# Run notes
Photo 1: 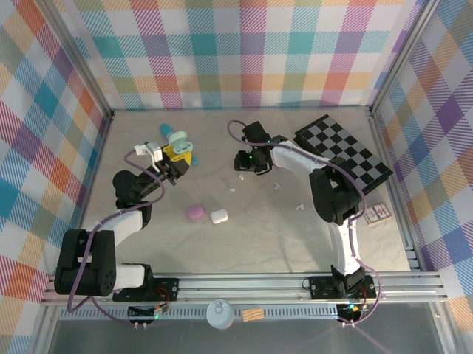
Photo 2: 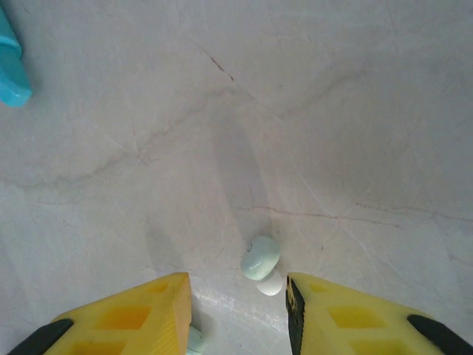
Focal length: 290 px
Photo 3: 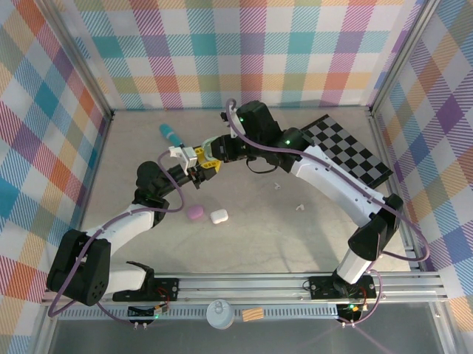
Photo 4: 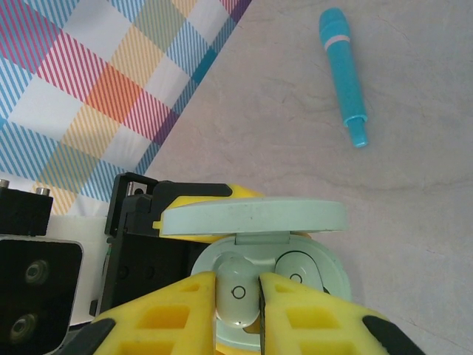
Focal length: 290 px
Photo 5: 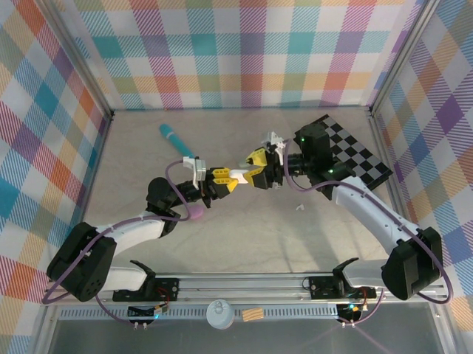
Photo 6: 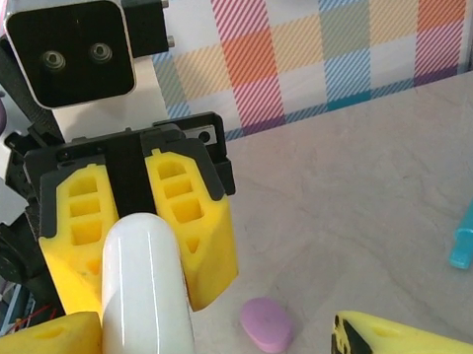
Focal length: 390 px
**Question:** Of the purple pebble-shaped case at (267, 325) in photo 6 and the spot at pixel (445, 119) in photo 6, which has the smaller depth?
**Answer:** the purple pebble-shaped case at (267, 325) in photo 6

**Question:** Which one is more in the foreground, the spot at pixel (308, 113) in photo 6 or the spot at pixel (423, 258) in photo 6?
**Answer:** the spot at pixel (423, 258) in photo 6

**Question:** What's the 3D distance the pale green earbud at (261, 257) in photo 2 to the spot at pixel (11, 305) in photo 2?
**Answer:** 22.0 cm

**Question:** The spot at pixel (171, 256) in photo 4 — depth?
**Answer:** 15.9 cm

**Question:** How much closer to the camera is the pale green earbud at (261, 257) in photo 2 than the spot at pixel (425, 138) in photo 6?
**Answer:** 46.9 cm

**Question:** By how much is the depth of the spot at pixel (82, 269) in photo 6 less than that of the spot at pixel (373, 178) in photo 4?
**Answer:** 26.1 cm

